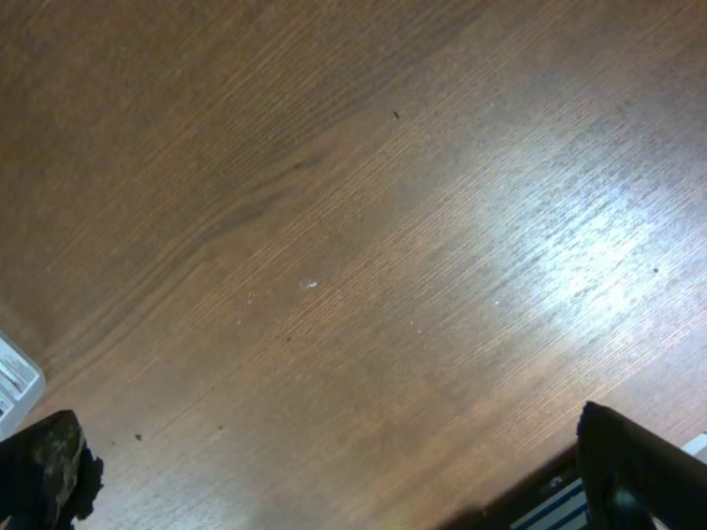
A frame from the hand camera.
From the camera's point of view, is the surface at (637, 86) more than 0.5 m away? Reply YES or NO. NO
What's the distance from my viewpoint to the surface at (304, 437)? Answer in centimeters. 36.6 cm
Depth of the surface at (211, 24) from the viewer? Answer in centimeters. 26.9 cm
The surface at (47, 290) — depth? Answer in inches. 11.9 in
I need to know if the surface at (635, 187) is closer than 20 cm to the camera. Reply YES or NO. NO
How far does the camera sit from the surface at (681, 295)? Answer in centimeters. 37.1 cm
